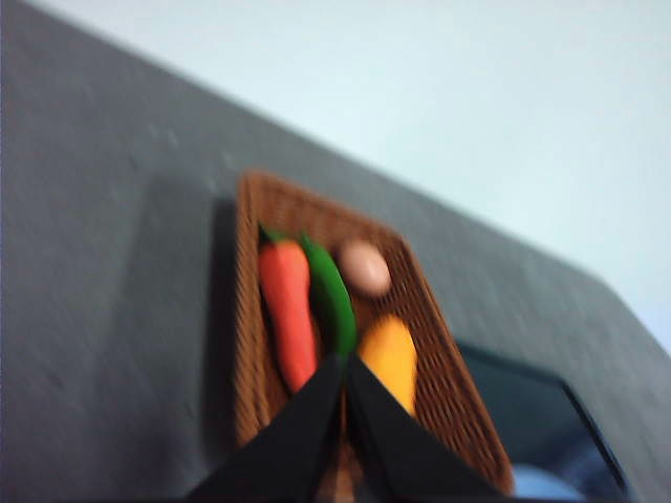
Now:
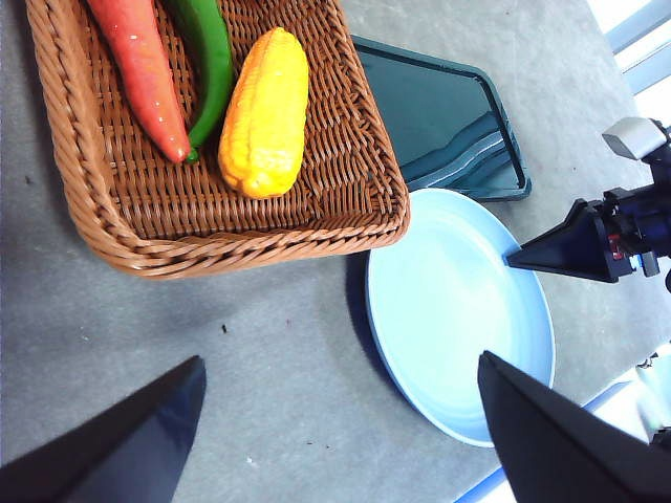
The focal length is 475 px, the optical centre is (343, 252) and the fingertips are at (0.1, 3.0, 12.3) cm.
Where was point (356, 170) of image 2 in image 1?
[459, 436]
